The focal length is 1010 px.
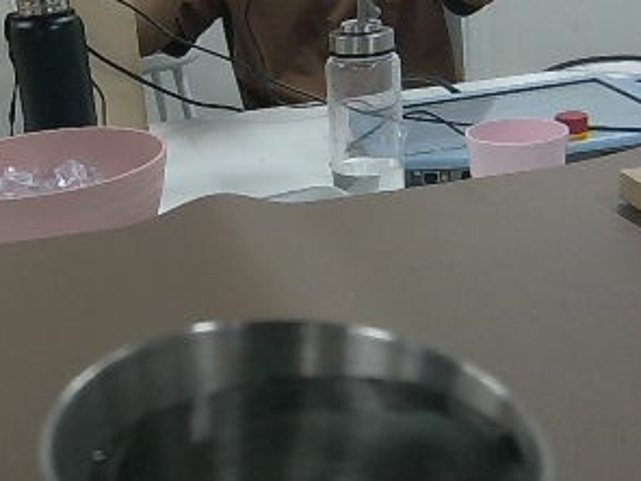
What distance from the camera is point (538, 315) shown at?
0.447 m

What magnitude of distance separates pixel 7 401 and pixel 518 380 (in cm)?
19.9

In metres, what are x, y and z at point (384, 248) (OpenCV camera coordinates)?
(0.032, 0.004, 0.529)

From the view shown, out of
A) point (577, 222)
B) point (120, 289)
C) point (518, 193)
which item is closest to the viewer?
point (120, 289)

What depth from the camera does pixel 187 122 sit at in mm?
1248

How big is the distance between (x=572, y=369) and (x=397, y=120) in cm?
45.5

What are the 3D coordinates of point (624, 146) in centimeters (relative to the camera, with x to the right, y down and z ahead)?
(26.8, -8.5, 93.8)

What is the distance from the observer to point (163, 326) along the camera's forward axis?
0.452 m

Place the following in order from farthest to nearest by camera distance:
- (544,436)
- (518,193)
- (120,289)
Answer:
(518,193), (120,289), (544,436)

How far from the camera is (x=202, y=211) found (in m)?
0.583

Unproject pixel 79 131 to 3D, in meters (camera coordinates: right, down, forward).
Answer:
(-0.207, -0.094, 0.848)

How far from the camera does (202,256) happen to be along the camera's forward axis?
0.530 metres

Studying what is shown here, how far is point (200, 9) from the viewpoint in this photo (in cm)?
154.3

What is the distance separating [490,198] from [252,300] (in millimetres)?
179

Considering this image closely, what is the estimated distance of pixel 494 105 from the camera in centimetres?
108.2

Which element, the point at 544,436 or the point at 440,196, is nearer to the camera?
the point at 544,436

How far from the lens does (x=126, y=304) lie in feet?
1.570

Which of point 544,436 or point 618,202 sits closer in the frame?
point 544,436

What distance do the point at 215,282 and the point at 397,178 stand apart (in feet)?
1.227

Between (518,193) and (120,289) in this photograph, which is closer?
(120,289)

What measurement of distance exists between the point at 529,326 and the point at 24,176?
0.483 meters

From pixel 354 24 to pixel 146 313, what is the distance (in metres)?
0.407

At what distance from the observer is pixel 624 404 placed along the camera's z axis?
376 mm
